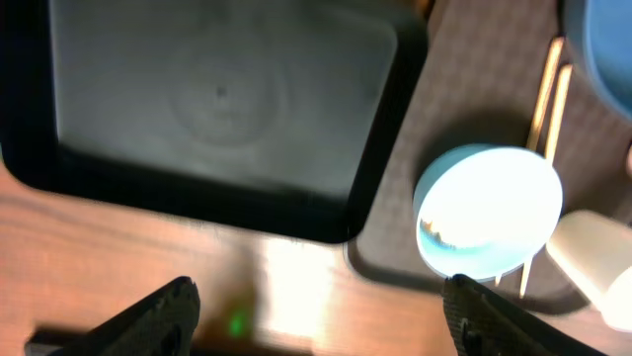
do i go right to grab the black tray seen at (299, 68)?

No

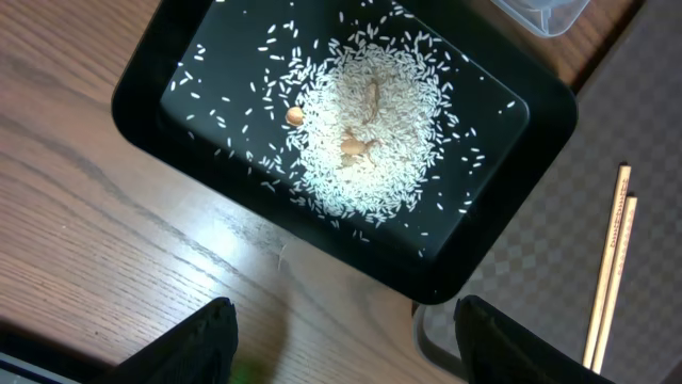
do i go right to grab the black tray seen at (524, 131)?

Yes

